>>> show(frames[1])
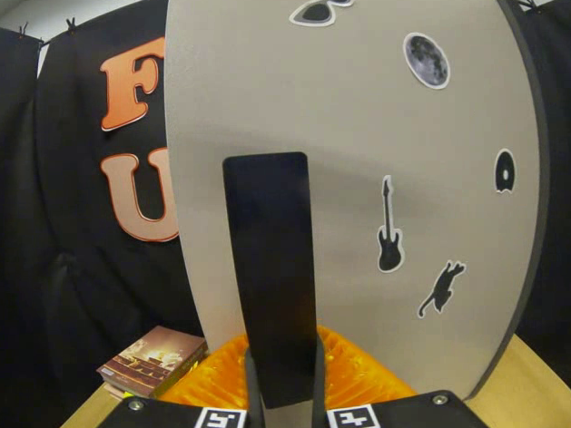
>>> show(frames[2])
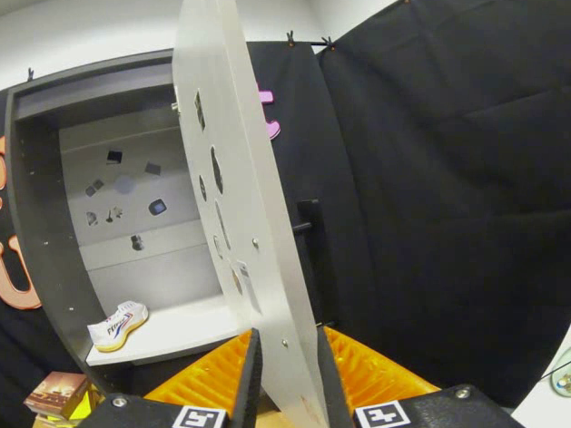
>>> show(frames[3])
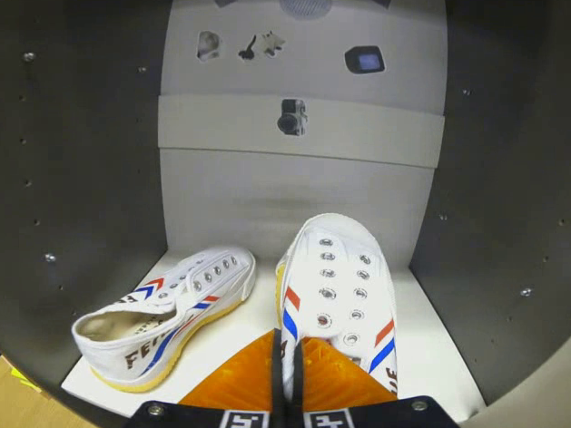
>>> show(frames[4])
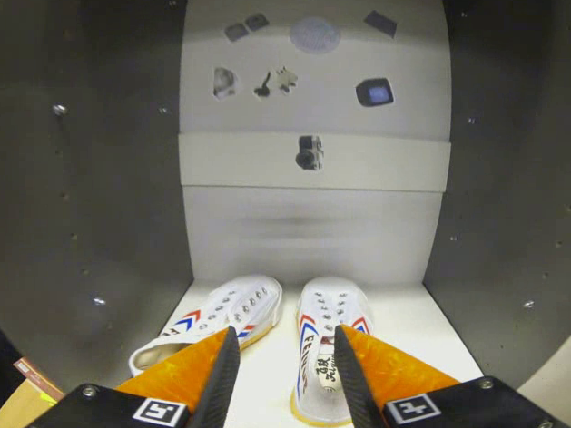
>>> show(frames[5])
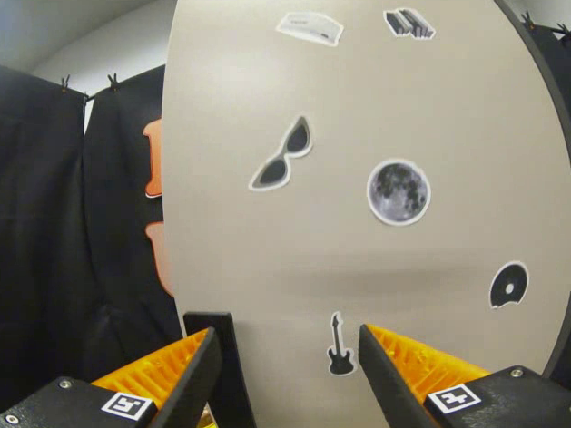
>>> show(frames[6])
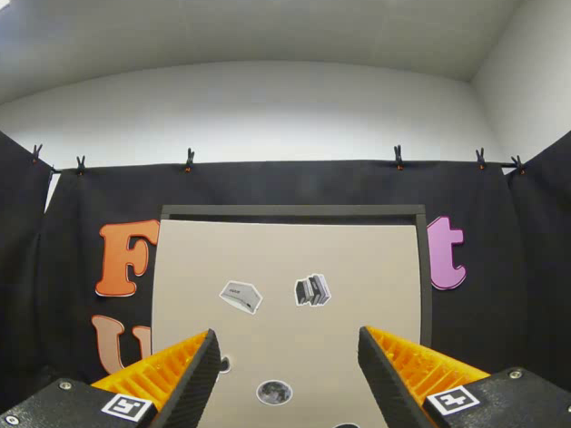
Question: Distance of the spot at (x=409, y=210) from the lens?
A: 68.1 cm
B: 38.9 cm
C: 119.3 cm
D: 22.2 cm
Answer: B

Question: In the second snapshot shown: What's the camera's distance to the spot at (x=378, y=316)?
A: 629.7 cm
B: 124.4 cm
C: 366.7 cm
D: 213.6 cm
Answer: B

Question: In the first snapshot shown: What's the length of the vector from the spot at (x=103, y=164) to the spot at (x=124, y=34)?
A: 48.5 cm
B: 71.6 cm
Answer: A

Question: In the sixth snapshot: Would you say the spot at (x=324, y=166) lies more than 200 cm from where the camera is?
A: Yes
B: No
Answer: B

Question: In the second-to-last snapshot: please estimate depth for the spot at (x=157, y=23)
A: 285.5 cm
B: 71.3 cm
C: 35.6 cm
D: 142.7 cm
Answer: D

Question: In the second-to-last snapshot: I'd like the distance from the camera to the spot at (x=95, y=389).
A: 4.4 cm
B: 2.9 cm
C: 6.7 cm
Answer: C

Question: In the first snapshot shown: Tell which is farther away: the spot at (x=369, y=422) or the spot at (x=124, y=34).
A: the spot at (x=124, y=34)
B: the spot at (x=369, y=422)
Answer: A

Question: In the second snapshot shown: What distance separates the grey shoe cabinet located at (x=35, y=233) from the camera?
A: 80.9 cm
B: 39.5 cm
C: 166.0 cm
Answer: B

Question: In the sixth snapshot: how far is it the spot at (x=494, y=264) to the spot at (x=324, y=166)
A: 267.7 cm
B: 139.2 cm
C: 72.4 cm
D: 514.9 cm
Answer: C

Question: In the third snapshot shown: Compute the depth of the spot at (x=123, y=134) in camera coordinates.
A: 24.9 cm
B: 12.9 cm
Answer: A

